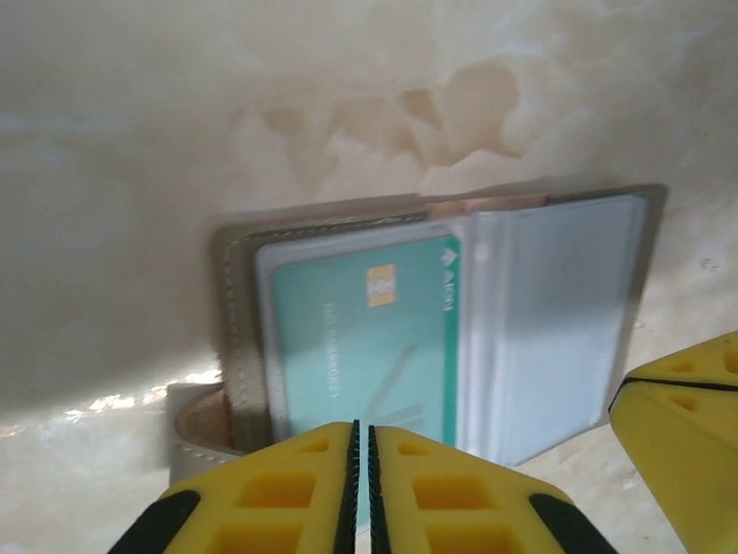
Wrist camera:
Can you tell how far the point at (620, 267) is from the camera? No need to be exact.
Close to 16cm.

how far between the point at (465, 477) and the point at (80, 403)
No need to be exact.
Roughly 8cm in a straight line.

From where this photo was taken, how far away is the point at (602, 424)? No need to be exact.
Approximately 20cm.

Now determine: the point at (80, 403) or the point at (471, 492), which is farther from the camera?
The point at (80, 403) is farther.

